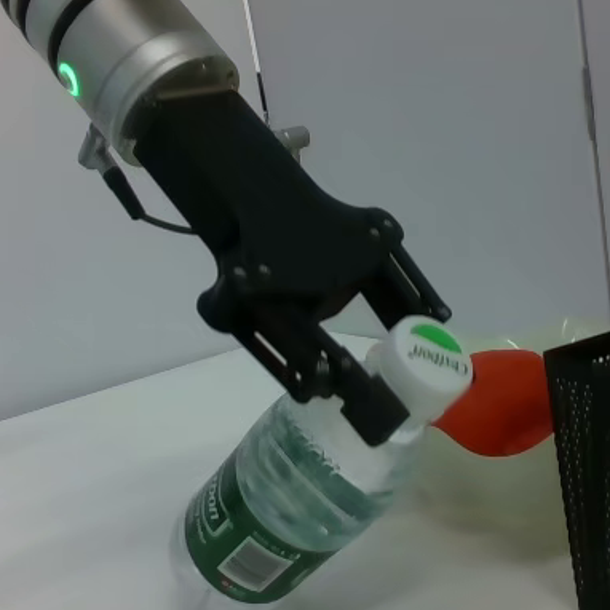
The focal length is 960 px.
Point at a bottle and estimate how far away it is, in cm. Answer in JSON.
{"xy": [302, 486], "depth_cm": 34.8}
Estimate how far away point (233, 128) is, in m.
0.337
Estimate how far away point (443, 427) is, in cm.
51.1
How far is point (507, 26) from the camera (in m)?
0.687
